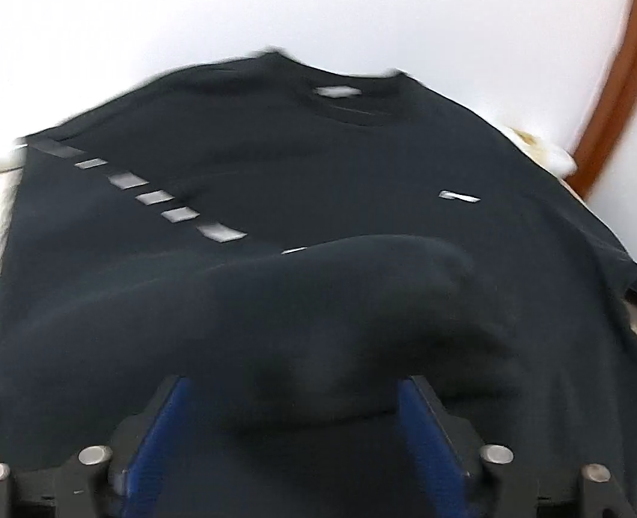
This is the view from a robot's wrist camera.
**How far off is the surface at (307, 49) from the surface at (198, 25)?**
about 12.1 centimeters

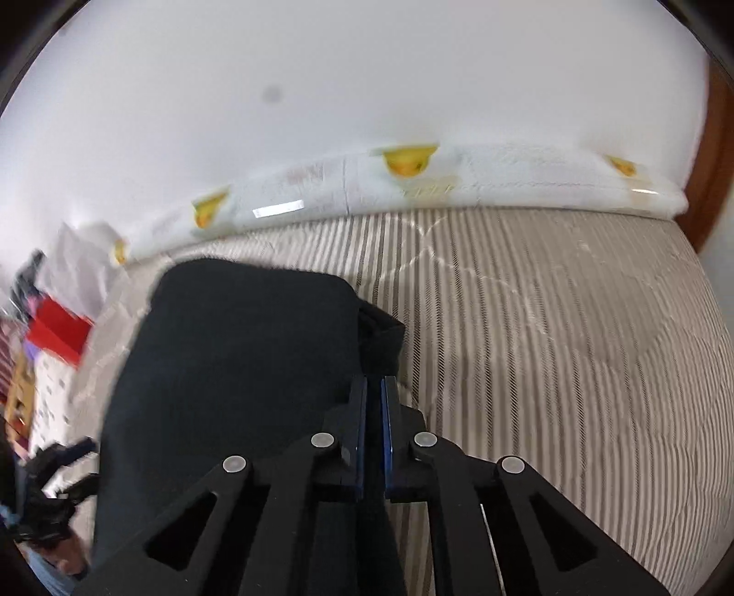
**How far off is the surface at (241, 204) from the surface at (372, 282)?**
about 18.6 centimeters

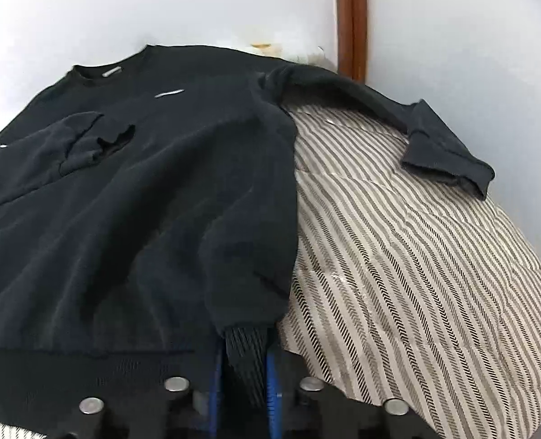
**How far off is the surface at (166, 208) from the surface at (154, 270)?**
about 5.4 centimeters

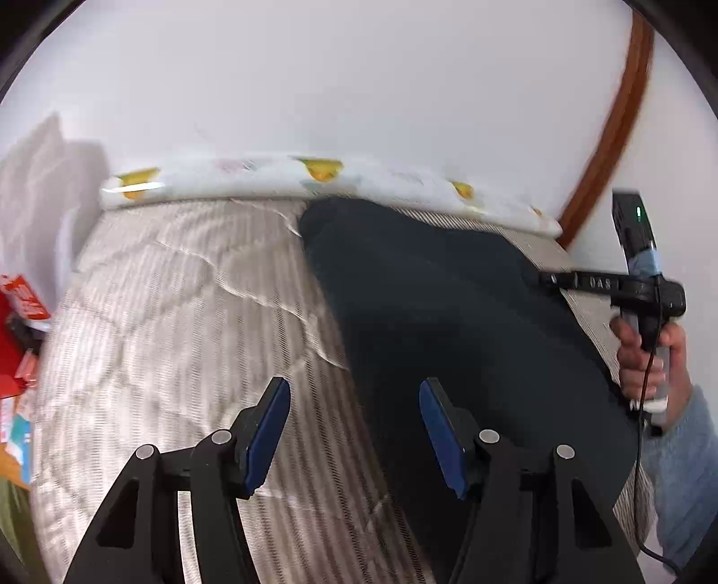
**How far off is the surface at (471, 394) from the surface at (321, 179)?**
about 29.3 centimeters

